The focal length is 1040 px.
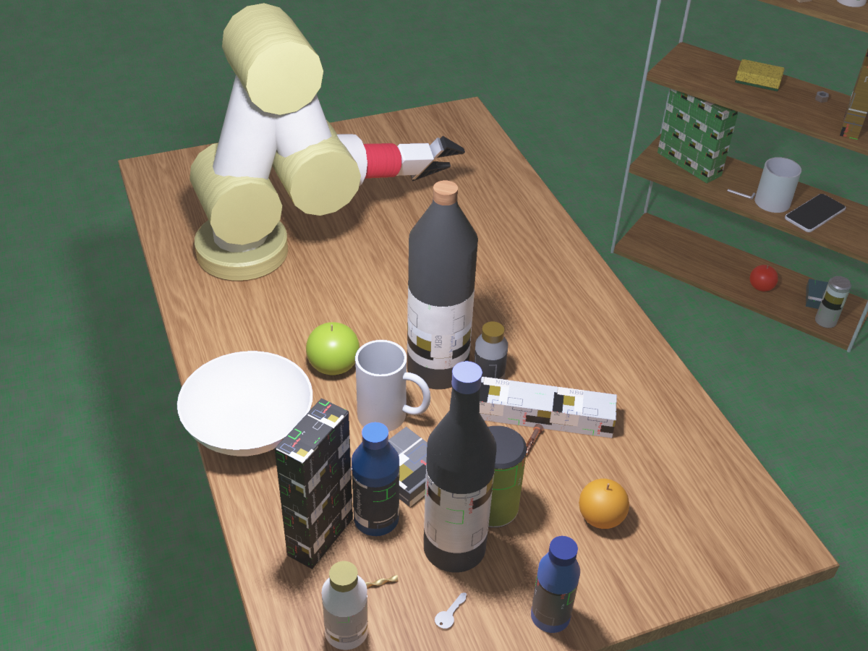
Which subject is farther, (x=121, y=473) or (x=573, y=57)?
(x=573, y=57)

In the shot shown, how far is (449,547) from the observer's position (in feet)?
3.95

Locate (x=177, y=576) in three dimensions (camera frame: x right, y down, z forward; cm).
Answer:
(-50.6, 49.4, 206.0)

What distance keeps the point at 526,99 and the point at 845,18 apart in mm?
1386

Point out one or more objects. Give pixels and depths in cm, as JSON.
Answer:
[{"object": "key", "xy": [448, 615], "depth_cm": 119.0}]

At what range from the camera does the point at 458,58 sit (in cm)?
359.4

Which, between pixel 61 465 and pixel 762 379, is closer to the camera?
pixel 61 465

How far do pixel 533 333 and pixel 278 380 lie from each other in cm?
38.3

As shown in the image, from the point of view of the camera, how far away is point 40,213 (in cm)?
289.3

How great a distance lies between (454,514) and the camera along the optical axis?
1.16m

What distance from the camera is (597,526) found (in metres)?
1.27

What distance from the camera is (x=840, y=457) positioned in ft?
7.65

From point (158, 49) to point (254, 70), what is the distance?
2.38 meters

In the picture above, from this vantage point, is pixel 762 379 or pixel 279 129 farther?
pixel 762 379

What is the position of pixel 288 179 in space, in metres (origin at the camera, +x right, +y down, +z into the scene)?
(-0.209, -0.211, 1.504)

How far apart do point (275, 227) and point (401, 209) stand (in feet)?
0.74

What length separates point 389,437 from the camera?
138.5 centimetres

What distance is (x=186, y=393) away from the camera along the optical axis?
1373 millimetres
